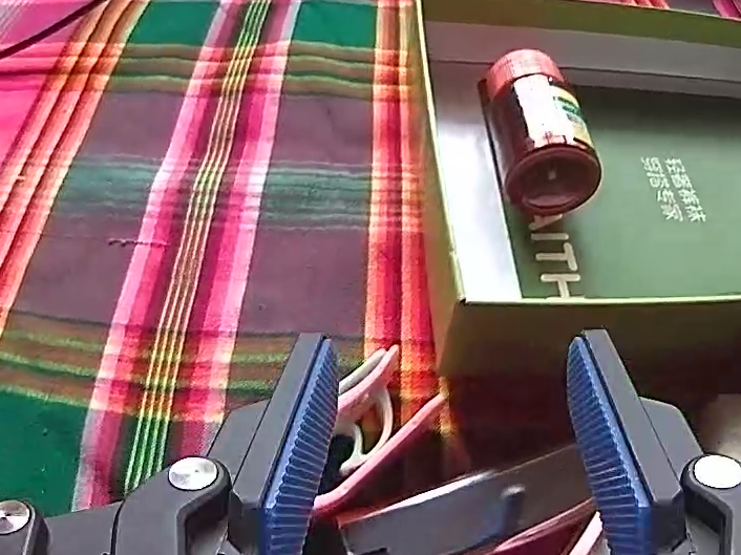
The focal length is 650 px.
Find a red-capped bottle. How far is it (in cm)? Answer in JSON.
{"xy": [542, 131], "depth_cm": 19.7}
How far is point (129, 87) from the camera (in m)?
0.238
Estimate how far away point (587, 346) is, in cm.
11.0
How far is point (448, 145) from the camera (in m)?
0.232
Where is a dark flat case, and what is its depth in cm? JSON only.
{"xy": [471, 519], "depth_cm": 13.8}
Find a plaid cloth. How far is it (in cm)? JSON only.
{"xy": [30, 205], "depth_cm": 19.3}
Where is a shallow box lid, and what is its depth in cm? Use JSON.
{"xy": [671, 315], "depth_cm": 15.8}
